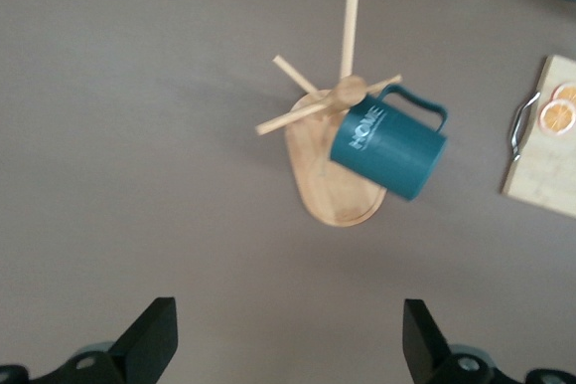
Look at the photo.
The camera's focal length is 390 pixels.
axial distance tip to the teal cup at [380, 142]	0.210 meters
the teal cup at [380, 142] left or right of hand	right
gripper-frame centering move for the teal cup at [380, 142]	0.074 meters to the right; 0.076 meters up
